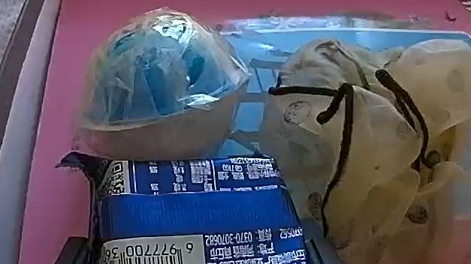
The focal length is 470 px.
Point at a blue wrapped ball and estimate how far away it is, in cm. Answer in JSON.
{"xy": [162, 87], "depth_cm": 11.9}
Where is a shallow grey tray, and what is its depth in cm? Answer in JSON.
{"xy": [1, 94], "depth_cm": 15.1}
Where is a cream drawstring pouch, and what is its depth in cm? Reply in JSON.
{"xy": [391, 132], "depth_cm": 12.0}
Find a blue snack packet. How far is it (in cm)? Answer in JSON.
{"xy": [203, 259], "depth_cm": 10.7}
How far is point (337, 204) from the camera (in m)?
0.122
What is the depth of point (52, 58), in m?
0.201
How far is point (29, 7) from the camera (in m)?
0.185
